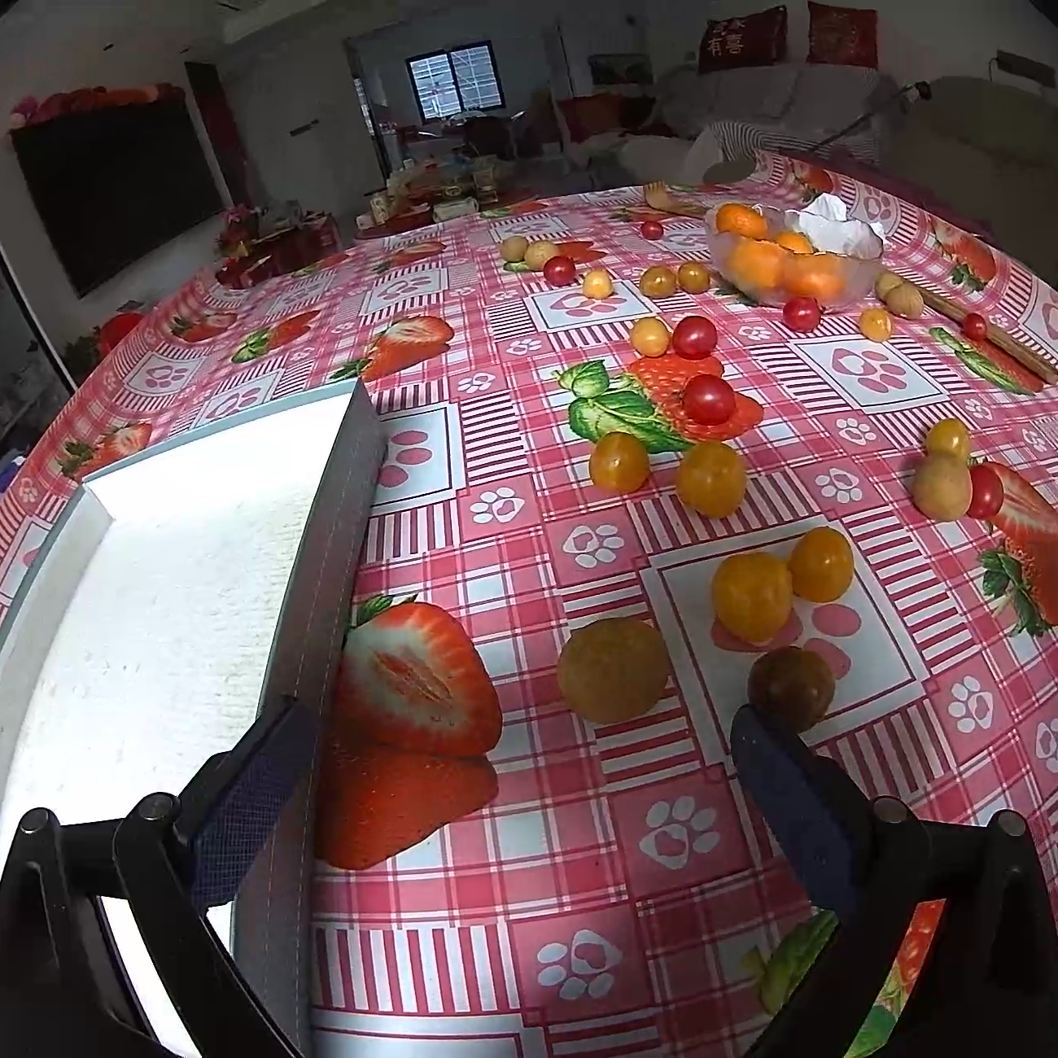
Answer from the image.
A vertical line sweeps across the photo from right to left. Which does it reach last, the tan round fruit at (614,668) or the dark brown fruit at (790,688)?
the tan round fruit
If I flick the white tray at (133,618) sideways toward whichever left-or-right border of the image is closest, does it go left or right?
left
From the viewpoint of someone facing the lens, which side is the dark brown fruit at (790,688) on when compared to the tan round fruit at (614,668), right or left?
left
